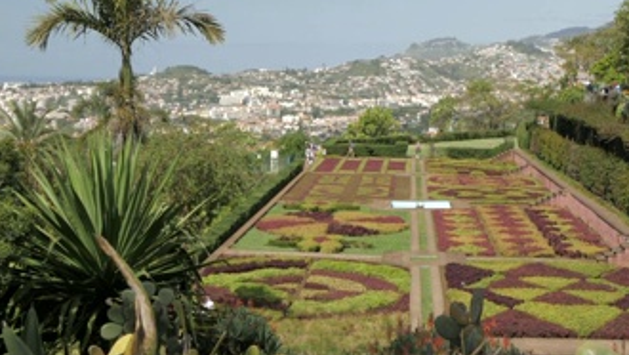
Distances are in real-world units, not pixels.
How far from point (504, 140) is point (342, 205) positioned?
26999 mm

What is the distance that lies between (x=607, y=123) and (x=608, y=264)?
34.6 feet

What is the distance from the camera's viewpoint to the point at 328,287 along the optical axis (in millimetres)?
17285

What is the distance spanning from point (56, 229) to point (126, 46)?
9.17 metres

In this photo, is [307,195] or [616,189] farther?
[307,195]

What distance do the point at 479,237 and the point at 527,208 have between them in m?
5.58

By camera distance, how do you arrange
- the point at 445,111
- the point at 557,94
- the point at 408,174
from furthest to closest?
the point at 445,111 → the point at 557,94 → the point at 408,174

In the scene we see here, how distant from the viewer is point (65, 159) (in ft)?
18.9

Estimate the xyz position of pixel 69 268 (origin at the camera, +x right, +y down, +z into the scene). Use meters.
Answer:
(-1.49, 0.55, 5.76)

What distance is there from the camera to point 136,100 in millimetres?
14719

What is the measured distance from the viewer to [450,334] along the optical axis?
11.4 ft

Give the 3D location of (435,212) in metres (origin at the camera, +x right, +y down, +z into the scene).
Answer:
(3.48, 1.02, 26.99)

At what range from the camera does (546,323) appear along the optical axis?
1441 cm

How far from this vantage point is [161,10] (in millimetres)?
14393

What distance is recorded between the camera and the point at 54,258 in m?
5.76

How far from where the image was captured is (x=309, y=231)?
23.5 m

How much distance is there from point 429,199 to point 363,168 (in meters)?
10.3

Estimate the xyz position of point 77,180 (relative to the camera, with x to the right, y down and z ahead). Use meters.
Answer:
(-1.39, 0.02, 5.57)

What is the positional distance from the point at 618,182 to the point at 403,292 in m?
11.2

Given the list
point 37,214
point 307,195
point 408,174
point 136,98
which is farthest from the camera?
point 408,174

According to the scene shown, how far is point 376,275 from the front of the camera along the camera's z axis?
59.8 feet

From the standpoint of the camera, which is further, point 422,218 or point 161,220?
point 422,218

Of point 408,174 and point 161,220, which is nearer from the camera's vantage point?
point 161,220
